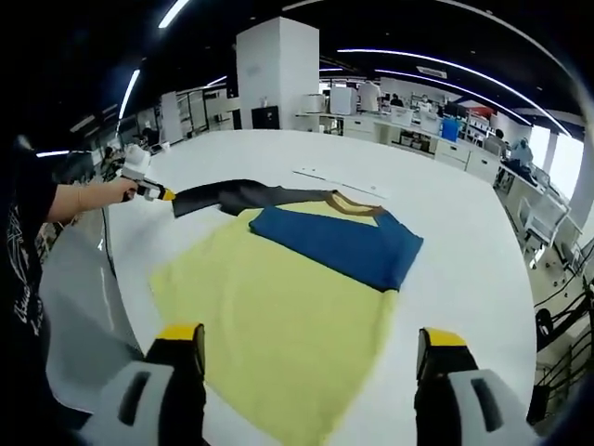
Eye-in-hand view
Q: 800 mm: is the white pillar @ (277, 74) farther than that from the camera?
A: Yes
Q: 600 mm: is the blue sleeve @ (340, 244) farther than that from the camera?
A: No
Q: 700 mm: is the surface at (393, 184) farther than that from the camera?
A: No
